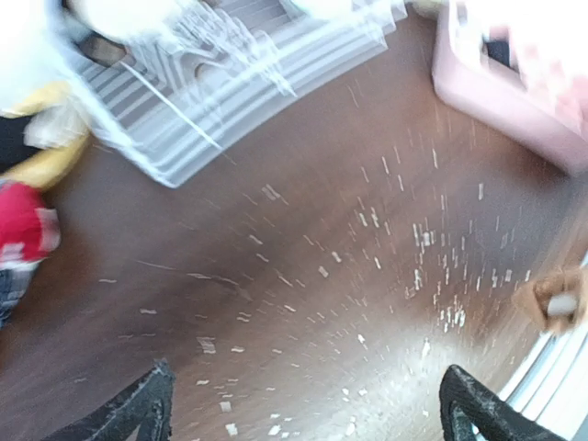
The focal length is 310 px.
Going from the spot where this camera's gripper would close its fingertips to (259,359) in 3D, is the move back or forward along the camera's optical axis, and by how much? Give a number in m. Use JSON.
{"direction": "forward", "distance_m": 0.160}

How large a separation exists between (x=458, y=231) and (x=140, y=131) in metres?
0.383

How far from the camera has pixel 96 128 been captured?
321 mm

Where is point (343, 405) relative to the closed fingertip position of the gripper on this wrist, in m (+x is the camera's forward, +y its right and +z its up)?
(0.152, 0.035, -0.106)

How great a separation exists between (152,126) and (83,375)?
28.4 cm

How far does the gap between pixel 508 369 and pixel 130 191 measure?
45.5cm

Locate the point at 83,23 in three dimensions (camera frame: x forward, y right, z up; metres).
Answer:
(0.241, -0.256, 0.240)

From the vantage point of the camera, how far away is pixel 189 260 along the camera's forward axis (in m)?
0.279

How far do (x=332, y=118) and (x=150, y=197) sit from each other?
22.3 centimetres

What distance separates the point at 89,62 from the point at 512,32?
713 millimetres

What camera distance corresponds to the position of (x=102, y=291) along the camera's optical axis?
0.849ft

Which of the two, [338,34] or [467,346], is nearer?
[467,346]

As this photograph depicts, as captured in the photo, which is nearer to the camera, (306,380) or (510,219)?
(306,380)

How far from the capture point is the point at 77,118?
292 mm

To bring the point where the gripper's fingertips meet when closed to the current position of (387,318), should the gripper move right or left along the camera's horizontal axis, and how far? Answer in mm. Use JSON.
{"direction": "right", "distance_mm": 78}

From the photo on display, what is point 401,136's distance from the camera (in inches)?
13.69

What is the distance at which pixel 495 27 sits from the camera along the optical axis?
396 mm

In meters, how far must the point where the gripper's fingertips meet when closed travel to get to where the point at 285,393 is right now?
0.178

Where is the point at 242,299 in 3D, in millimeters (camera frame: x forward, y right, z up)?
(271, -55, -64)

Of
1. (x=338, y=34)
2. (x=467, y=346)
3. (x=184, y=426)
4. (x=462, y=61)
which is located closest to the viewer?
(x=184, y=426)

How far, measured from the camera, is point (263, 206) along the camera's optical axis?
303 millimetres

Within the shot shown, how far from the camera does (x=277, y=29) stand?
0.393 m

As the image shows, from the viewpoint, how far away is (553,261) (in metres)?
0.311

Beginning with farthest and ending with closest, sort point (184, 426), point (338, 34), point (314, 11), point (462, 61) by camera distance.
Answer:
point (338, 34) → point (314, 11) → point (462, 61) → point (184, 426)

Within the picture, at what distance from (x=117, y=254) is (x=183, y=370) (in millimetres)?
132

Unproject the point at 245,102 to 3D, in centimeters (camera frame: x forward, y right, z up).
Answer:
(34.4, -6.8, 15.1)

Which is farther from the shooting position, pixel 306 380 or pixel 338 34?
pixel 338 34
